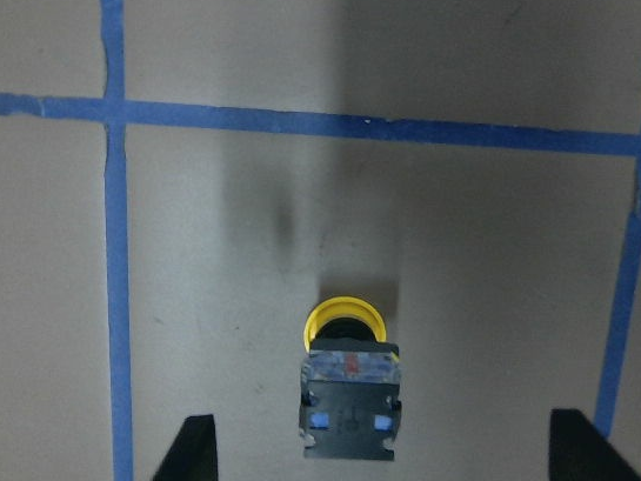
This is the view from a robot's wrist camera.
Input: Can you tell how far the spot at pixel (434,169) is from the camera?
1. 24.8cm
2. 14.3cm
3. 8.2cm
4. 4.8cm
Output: 1
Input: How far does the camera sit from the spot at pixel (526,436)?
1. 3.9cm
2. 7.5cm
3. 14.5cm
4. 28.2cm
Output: 4
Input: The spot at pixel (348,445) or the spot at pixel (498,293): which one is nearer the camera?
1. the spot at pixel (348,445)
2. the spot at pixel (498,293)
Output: 1
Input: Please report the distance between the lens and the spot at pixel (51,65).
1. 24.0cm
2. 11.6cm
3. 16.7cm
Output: 1
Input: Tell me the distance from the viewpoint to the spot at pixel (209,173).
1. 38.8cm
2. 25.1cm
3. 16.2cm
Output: 2
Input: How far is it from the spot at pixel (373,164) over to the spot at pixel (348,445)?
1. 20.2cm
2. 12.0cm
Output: 2
